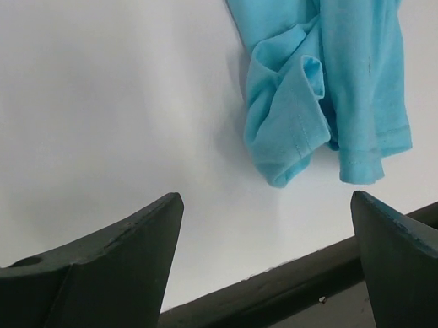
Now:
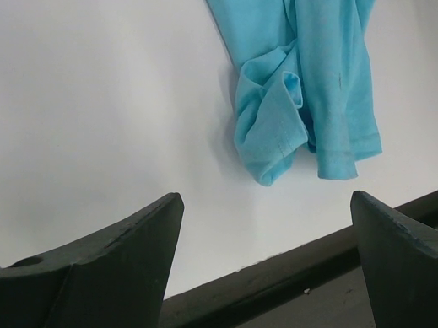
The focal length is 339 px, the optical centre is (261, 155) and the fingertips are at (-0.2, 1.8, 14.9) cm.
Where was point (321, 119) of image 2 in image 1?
[346, 112]
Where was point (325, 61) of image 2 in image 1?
[352, 42]
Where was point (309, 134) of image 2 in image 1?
[332, 131]
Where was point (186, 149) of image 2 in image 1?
[191, 146]
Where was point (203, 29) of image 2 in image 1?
[209, 4]
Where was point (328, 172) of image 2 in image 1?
[353, 176]
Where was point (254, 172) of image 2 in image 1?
[266, 174]
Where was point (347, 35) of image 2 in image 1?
[378, 10]
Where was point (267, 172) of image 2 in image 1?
[281, 174]
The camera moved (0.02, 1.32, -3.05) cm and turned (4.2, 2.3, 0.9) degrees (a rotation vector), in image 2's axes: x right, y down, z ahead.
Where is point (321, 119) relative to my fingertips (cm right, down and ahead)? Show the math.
In image 1: (346, 112)
Lens distortion: small
With the camera's turn undone = (346, 112) rotated by (-4.2, -2.3, -0.9) degrees = (331, 136)
Disparity in y = 136 - 119 = 17 px
Pixels from centre = 136 - 155 = -19 px
Depth = (focal length · move down - pixels from centre · move ahead) / disparity = (339 · 1.32 - (-19) · (-3.05)) / 17 = (447.48 - 57.95) / 17 = 389.53 / 17 = 22.9 cm
Right of the camera = (x - centre x) · depth / focal length = (321 - 261) · 22.9 / 339 = 4.1 cm
Down from the camera = (y - centre y) · depth / focal length = (119 - 155) · 22.9 / 339 = -2.4 cm
From the fingertips = (right, down, depth) - fingertips = (4.1, -2.4, 22.9) - (-0.2, 1.8, 14.9) = (4.3, -4.2, 8.0) cm
Would closing now pinch that exact spot? no
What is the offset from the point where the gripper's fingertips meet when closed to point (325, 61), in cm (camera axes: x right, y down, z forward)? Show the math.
In image 1: (352, 42)
Lens distortion: small
With the camera's turn undone = (352, 42) rotated by (-4.2, -2.3, -0.9) degrees = (334, 69)
Disparity in x = 334 - 325 = 9 px, too small to triangulate
Depth ≈ 22.9 cm
Right of the camera = (x - centre x) · depth / focal length = (325 - 261) · 22.9 / 339 = 4.3 cm
Down from the camera = (y - centre y) · depth / focal length = (61 - 155) · 22.9 / 339 = -6.3 cm
From the fingertips = (right, down, depth) - fingertips = (4.3, -6.3, 22.9) - (-0.2, 1.8, 14.9) = (4.5, -8.1, 8.0) cm
Would closing now pinch that exact spot? no
